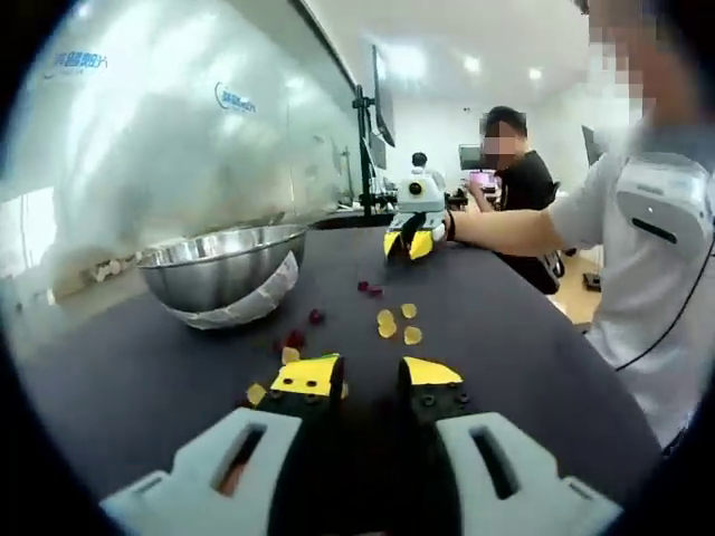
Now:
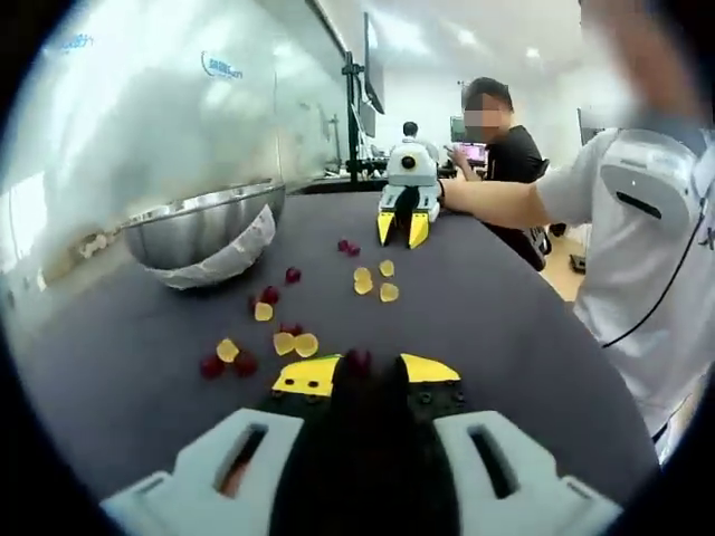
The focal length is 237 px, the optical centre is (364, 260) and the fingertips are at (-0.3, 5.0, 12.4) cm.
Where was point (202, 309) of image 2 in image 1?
[226, 350]
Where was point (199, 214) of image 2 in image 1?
[223, 262]
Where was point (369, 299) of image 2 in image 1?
[393, 342]
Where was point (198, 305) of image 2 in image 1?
[221, 345]
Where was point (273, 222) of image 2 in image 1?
[296, 267]
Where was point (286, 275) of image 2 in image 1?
[309, 317]
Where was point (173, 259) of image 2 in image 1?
[197, 302]
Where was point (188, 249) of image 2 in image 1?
[212, 293]
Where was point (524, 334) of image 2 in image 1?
[537, 357]
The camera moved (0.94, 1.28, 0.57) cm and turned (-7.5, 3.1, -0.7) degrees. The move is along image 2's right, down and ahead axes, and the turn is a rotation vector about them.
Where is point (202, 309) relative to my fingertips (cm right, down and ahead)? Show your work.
In image 1: (226, 350)
Lens distortion: too large to triangulate
Depth ≈ 17.9 cm
Right of the camera ≈ -15.1 cm
Down from the camera ≈ 4.6 cm
Offset = (right, down, depth) - fingertips = (-15.1, 4.6, 17.9) - (-0.3, 5.0, 12.4) = (-14.8, -0.4, 5.5) cm
Would the fingertips close on that exact spot? no
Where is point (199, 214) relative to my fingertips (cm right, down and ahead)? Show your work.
In image 1: (223, 262)
Lens distortion: too large to triangulate
Depth ≈ 13.8 cm
Right of the camera ≈ -11.9 cm
Down from the camera ≈ -3.3 cm
Offset = (right, down, depth) - fingertips = (-11.9, -3.3, 13.8) - (-0.3, 5.0, 12.4) = (-11.6, -8.3, 1.4) cm
Would the fingertips close on that exact spot? no
